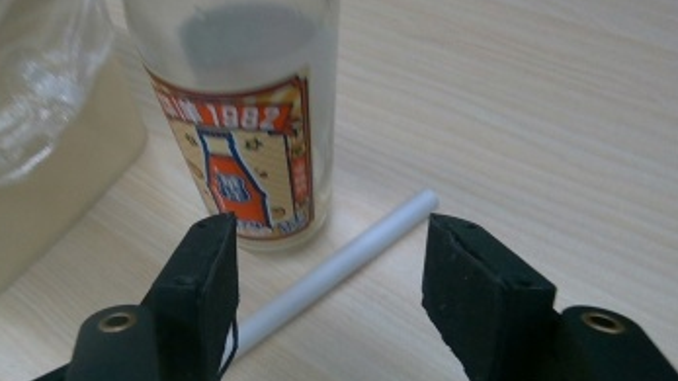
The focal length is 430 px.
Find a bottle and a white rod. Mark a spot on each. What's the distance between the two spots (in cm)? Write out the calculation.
Bottle: at (235, 40), depth ≈ 11.2 cm
White rod: at (411, 211), depth ≈ 20.9 cm
Difference across the image ≈ 8.5 cm
Depth difference = 20.9 − 11.2 = 9.7 cm
Straight-line distance = √(difference across the image² + depth difference²) = √(8.5² + 9.7²) = 12.9 cm
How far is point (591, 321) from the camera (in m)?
0.067
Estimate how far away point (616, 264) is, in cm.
19.9
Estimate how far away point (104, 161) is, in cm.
22.6
